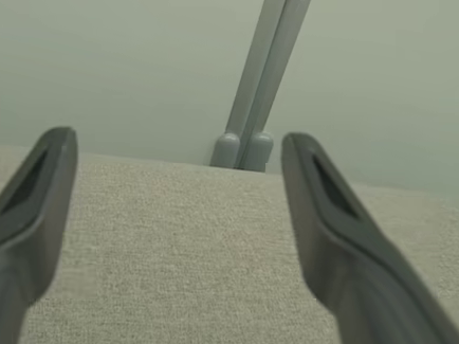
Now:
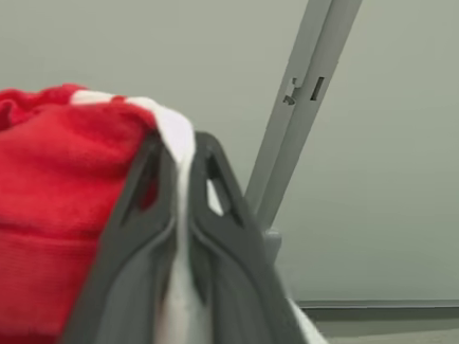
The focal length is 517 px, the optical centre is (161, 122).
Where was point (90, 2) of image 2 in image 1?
out of view
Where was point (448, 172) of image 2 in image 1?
[433, 89]
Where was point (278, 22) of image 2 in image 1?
out of view
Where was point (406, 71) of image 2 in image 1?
out of view
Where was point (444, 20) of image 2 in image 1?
out of view
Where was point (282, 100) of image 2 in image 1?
out of view
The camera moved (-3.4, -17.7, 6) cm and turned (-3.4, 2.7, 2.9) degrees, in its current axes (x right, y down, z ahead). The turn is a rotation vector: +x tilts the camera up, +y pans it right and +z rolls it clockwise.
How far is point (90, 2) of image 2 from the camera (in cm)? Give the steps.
Match in image 1: out of view, so can't triangulate
Depth: about 44.7 cm
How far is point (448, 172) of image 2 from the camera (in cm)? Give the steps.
Match in image 1: (433, 89)
Lens distortion: small
With the camera's turn undone = (433, 89) rotated by (3.4, -2.7, -2.9) degrees = (401, 46)
Shift in y = 46 - 172 = -126 px
Pixels from centre = 46 - 122 = -76 px
Depth = (focal length * move down - pixels from centre * move ahead) / shift = (517 * (-17.7) - (-76) * 6) / (-126) = (-9150.9 - (-456)) / (-126) = -8694.9 / (-126) = 69.0 cm
